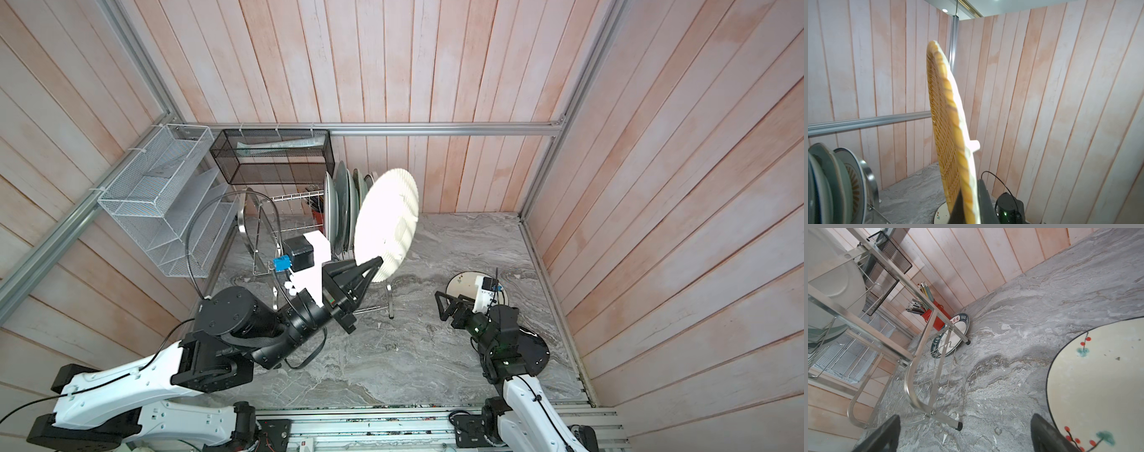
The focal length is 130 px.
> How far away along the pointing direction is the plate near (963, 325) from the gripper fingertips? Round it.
43 centimetres from the fingertips.
